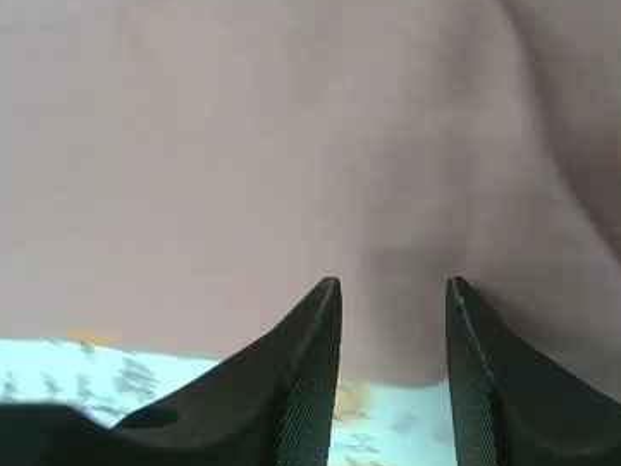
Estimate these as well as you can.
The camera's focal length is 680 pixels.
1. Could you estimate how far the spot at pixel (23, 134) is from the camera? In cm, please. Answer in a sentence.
Seen from the camera, the spot at pixel (23, 134) lies at a depth of 23.7 centimetres.
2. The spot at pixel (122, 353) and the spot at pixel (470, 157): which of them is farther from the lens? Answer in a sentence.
Between the spot at pixel (470, 157) and the spot at pixel (122, 353), the one that lies farther from the camera is the spot at pixel (122, 353).
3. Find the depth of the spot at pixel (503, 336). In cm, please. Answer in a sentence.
The camera depth at the spot at pixel (503, 336) is 10.5 centimetres.
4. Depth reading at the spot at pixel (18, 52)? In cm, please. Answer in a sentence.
From the look of it, the spot at pixel (18, 52) is 22.6 centimetres from the camera.
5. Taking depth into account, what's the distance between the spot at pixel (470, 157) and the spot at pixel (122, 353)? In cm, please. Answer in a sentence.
Measured point to point, the spot at pixel (470, 157) and the spot at pixel (122, 353) are 15.0 centimetres apart.
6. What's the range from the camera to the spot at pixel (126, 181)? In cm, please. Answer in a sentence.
The distance between the lens and the spot at pixel (126, 181) is 21.8 centimetres.
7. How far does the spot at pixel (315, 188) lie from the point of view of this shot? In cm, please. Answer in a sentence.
The spot at pixel (315, 188) has a depth from the camera of 18.2 centimetres.
